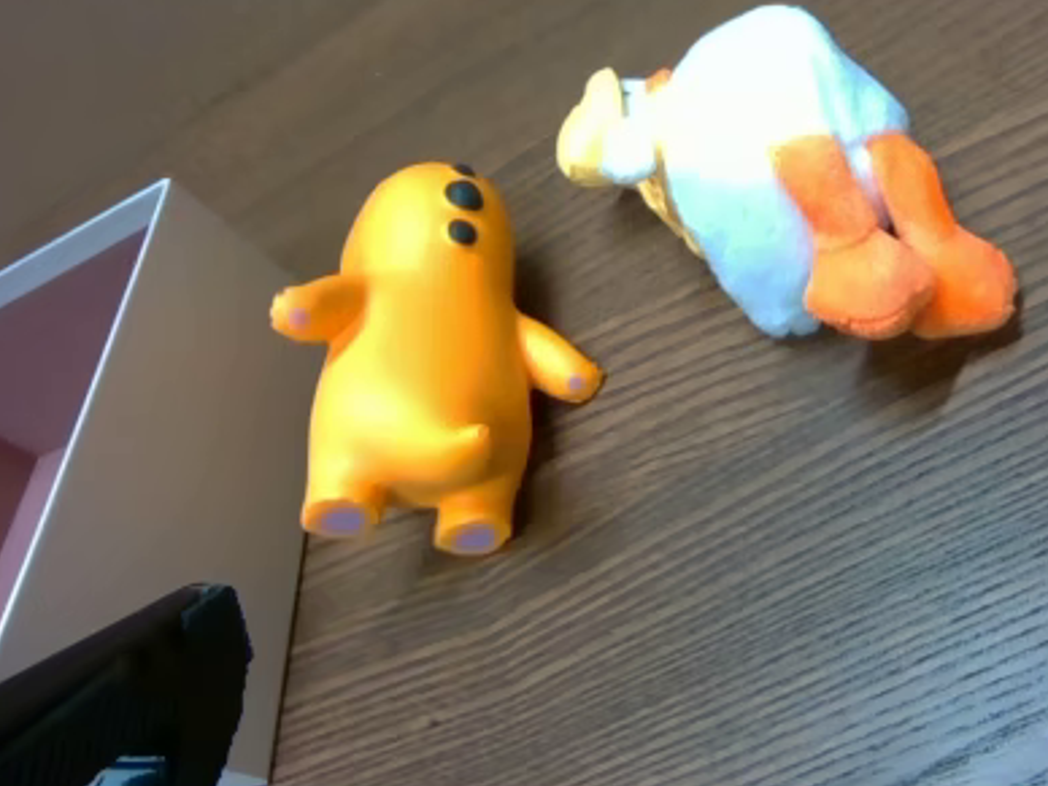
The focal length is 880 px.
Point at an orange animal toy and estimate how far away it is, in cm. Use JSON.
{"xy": [436, 355], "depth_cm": 25.6}
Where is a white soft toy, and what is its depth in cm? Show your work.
Location: (768, 155)
Edge pixels: (726, 291), (884, 89)
Apparent span = sqrt((884 - 726)^2 + (291 - 89)^2) = 256 px
Real span: about 7.1 cm
Depth = focal length * real span / apparent span = 880 * 7.1 / 256 = 24.4 cm
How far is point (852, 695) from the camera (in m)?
0.204
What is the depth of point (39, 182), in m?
0.638
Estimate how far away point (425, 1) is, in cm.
54.9
